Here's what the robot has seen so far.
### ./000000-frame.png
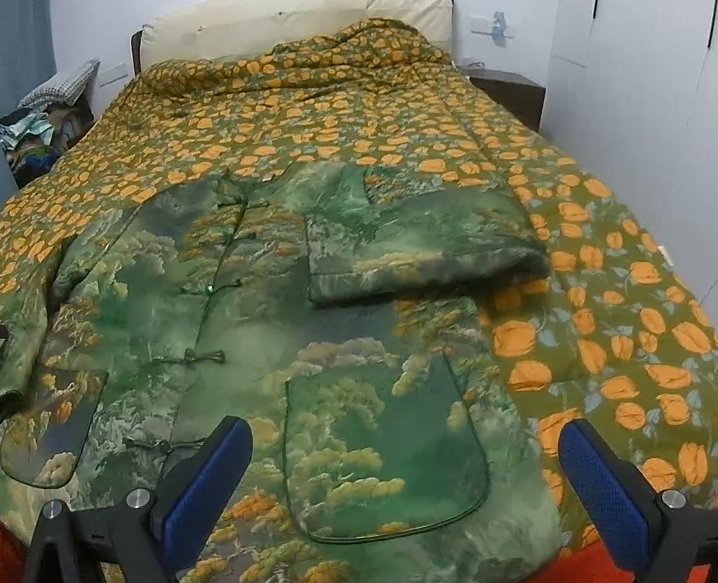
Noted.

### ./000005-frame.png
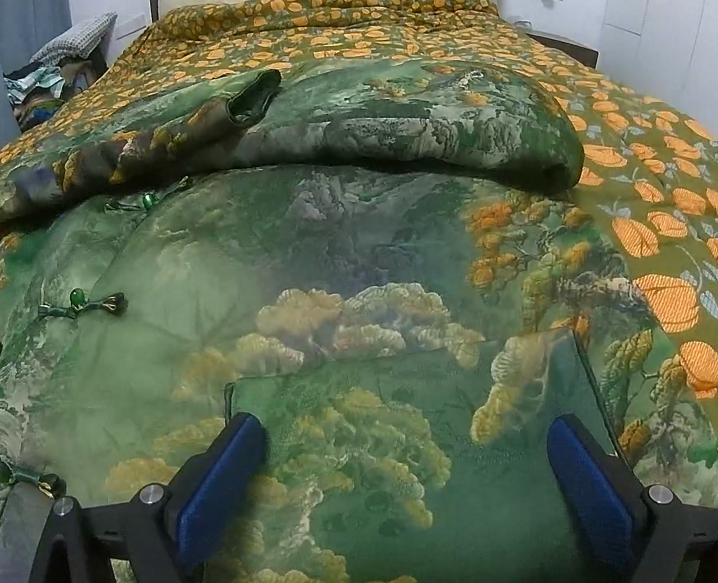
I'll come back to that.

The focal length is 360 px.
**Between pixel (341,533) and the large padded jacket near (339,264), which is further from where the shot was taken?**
the large padded jacket near (339,264)

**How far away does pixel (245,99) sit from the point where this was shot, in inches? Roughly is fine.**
about 9 inches

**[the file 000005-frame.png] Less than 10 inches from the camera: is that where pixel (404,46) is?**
no

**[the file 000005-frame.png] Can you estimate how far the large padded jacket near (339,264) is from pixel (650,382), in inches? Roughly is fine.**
about 5 inches

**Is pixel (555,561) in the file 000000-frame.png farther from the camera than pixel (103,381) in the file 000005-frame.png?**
yes

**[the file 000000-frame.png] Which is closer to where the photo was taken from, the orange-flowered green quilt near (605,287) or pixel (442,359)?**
pixel (442,359)

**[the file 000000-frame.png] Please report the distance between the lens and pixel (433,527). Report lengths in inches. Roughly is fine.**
about 7 inches

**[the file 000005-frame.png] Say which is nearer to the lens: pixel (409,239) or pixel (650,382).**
pixel (650,382)

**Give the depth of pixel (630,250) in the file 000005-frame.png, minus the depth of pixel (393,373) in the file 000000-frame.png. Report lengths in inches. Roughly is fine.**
-4 inches

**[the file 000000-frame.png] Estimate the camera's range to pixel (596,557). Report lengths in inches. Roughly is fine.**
about 6 inches

